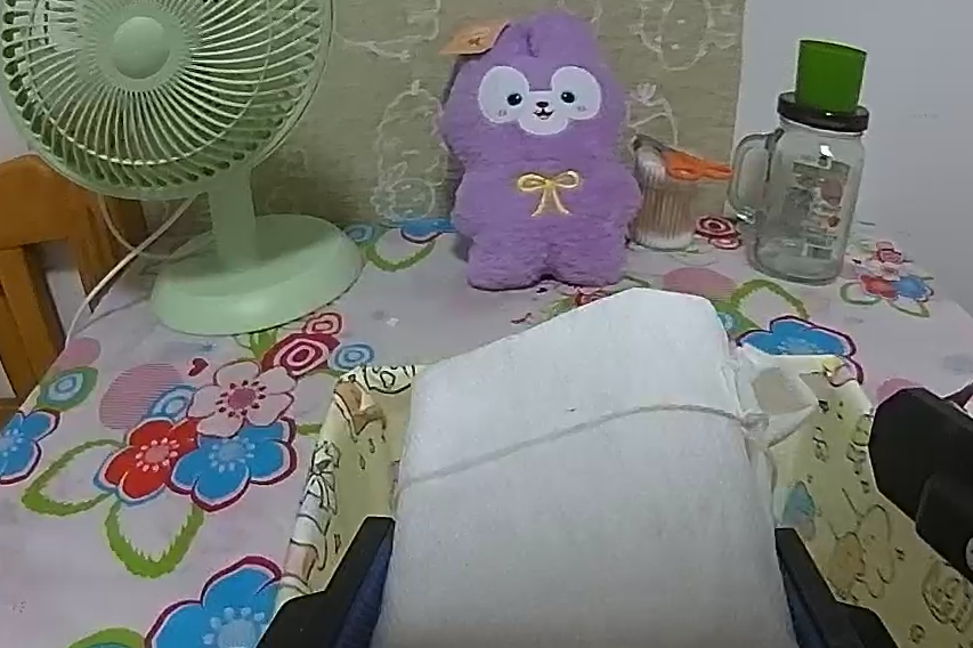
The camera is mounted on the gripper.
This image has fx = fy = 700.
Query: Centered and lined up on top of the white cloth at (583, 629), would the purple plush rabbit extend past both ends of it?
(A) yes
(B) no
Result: (A) yes
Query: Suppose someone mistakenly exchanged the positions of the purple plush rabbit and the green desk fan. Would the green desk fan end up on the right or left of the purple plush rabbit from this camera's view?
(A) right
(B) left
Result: (A) right
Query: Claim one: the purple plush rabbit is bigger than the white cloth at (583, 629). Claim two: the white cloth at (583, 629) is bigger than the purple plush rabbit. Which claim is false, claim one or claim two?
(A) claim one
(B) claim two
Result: (B) claim two
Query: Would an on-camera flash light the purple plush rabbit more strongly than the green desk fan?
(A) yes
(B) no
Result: (B) no
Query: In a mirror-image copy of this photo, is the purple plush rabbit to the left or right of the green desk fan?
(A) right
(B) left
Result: (B) left
